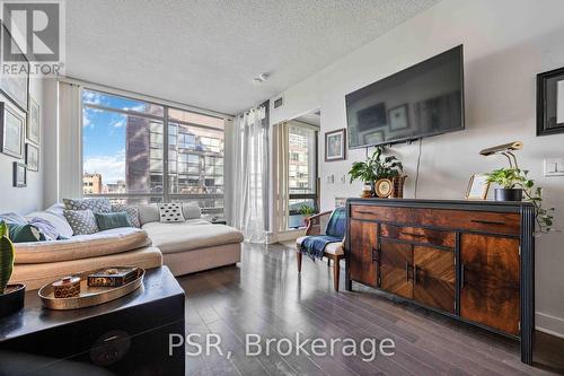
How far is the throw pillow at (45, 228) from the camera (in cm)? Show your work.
Opposite edges: (35, 217), (54, 240)
Real size: about 28.3 cm
Size in the image = sqrt((54 - 35)^2 + (240 - 217)^2) = 30 px
Focal length: about 250 px
Depth = focal length * real size / size in the image = 250 * 28.3 / 30 = 235.8 cm
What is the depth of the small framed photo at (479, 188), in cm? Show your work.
Opposite edges: (477, 173), (477, 199)
Real size: about 18.7 cm
Size in the image = 199 - 173 = 26 px
Depth = focal length * real size / size in the image = 250 * 18.7 / 26 = 179.8 cm
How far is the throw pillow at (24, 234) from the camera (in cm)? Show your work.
Opposite edges: (8, 234), (43, 234)
Real size: about 22.4 cm
Size in the image = 43 - 8 = 35 px
Depth = focal length * real size / size in the image = 250 * 22.4 / 35 = 160.0 cm
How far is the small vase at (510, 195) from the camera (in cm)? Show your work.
Opposite edges: (494, 194), (522, 194)
Real size: about 17.5 cm
Size in the image = 522 - 494 = 28 px
Depth = focal length * real size / size in the image = 250 * 17.5 / 28 = 156.2 cm
